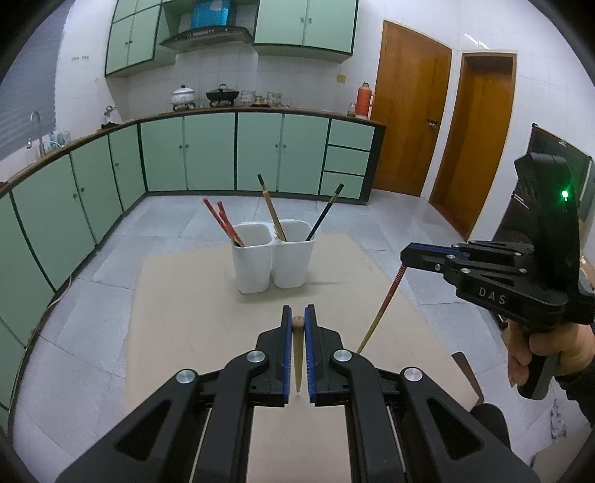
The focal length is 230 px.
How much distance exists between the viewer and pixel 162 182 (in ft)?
5.913

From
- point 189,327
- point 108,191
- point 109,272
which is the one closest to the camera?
point 189,327

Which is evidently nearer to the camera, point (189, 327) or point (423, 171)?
point (189, 327)

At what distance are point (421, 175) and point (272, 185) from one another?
183.8 centimetres

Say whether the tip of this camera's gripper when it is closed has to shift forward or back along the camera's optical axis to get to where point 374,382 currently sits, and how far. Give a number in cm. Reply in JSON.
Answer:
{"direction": "back", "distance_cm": 6.7}

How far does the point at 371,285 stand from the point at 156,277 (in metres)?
0.489

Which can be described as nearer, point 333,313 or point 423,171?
point 333,313

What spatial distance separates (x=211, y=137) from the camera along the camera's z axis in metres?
1.598

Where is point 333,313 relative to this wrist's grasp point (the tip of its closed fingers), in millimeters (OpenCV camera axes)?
(71, 82, 298)

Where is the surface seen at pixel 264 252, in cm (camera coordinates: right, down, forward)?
(-5.4, -0.2, 38.2)

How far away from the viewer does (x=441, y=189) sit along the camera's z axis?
230.9cm

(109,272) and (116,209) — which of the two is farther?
(116,209)

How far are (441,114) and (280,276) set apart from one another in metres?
2.755

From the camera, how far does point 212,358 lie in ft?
1.062

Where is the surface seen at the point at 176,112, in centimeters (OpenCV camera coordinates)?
(-103.0, -120.9, 147.7)

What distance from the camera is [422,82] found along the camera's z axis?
1.658 meters

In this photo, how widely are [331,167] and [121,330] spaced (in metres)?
1.858

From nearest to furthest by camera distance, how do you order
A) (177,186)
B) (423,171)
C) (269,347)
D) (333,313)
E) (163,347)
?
(269,347)
(163,347)
(333,313)
(177,186)
(423,171)

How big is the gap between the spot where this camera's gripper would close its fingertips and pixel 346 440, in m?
0.264

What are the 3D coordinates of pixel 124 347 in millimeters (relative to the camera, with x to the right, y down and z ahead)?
(-765, 416, 731)

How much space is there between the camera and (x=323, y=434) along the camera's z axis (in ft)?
0.803

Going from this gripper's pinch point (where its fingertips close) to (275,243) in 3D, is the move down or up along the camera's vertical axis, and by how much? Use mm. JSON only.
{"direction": "up", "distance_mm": 51}

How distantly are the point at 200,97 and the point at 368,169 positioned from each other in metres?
1.820

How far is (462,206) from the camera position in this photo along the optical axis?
197.5 cm

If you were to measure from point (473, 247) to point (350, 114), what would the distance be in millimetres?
1865

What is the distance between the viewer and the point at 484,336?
3.102 ft

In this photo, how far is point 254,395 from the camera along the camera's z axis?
0.211 ft
